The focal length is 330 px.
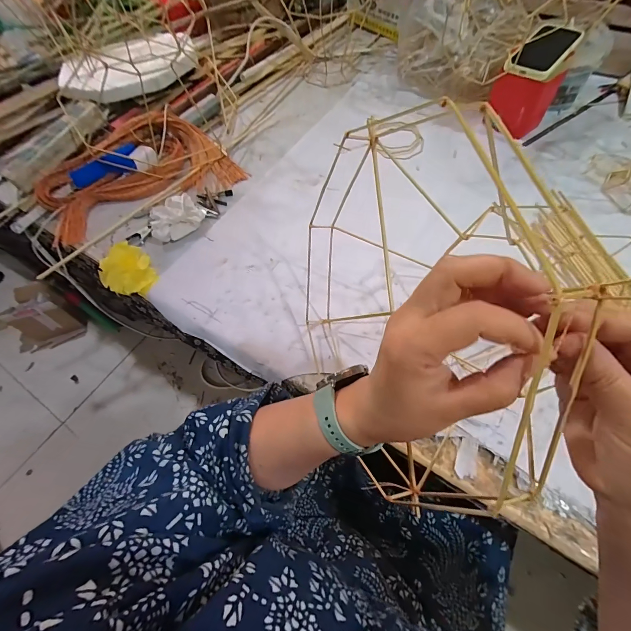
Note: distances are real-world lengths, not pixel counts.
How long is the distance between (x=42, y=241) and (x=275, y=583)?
82.8 centimetres

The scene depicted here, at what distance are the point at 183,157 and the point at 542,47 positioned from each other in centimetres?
70.8

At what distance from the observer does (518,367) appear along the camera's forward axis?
158 millimetres

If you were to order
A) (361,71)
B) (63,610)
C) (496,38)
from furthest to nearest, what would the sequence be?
(361,71)
(496,38)
(63,610)

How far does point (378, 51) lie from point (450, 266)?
3.414ft

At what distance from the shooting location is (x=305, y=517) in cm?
45.1

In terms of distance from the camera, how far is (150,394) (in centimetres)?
130.7

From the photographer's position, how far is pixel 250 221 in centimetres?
60.8

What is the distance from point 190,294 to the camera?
0.524m

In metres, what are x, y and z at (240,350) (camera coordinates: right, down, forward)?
(-0.110, 0.051, 0.477)

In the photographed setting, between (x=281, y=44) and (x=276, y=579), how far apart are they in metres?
1.163

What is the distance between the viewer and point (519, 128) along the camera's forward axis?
2.208 ft

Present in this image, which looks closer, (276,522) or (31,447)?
(276,522)

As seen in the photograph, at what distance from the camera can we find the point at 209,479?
0.270 meters

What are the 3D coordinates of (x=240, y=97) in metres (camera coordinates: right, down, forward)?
(-0.195, -0.563, 0.841)

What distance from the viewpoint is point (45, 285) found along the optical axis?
1331 millimetres

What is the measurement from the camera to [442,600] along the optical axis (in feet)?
1.273

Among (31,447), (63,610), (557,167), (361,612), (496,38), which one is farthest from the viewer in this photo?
(31,447)

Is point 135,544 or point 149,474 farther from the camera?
point 149,474

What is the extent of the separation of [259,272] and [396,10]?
0.908m

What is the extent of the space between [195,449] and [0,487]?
1.423m

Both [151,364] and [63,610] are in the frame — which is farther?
[151,364]

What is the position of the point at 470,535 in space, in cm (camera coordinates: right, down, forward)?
(19.8, 28.1, 41.5)
